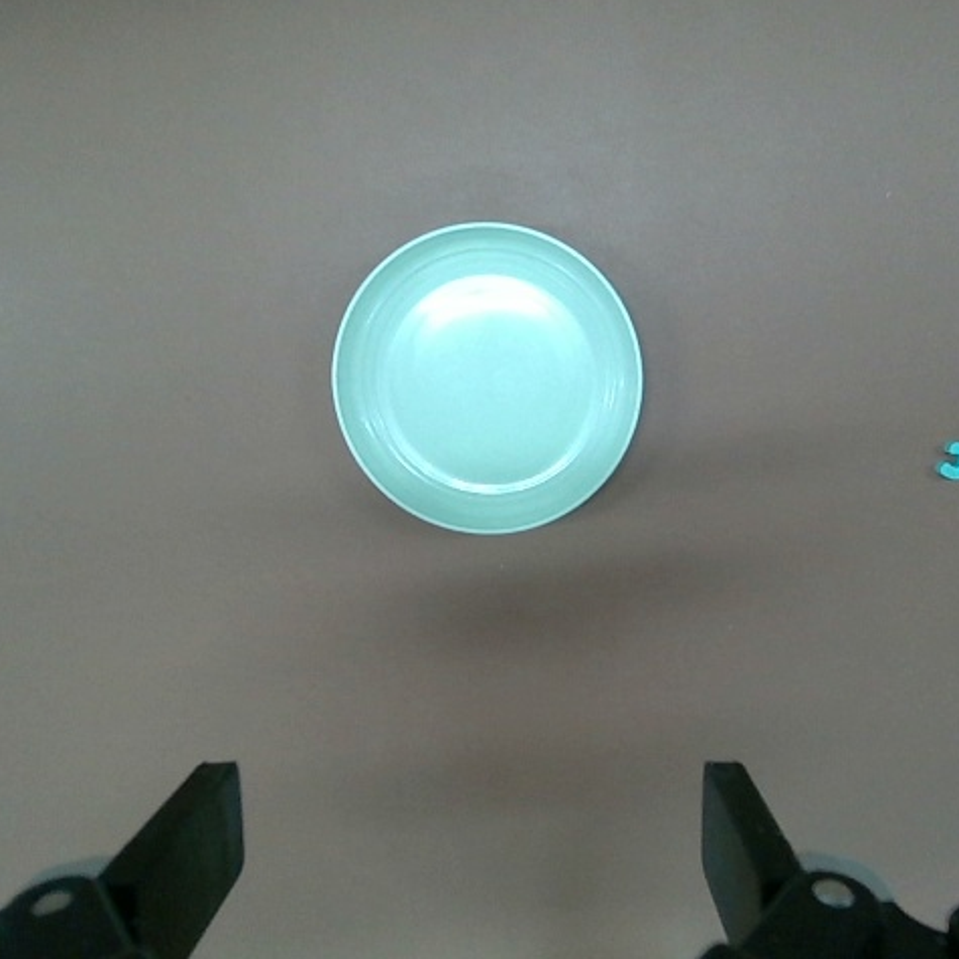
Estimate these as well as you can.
To fit around the mint green plate, the fingers should spread 19.5 cm.
